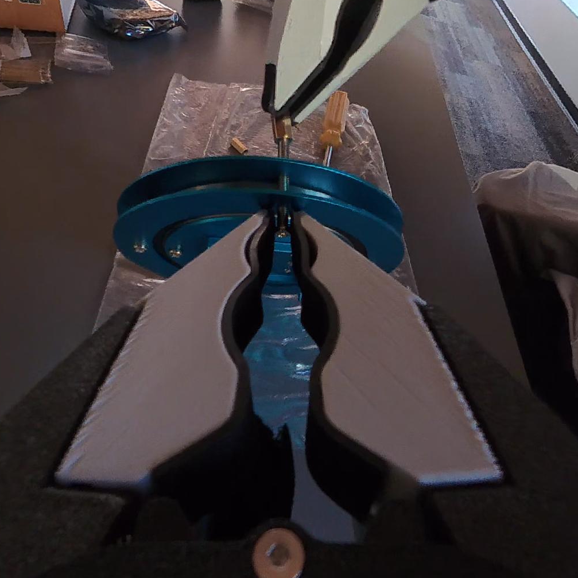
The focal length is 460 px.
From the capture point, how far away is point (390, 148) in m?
0.373

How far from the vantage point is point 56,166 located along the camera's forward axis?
28.8 cm

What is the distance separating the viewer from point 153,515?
0.199ft

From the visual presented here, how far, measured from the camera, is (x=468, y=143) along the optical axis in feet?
6.163

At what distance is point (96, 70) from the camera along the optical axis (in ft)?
1.194

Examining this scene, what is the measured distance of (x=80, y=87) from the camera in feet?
1.135

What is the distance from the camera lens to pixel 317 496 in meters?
0.198
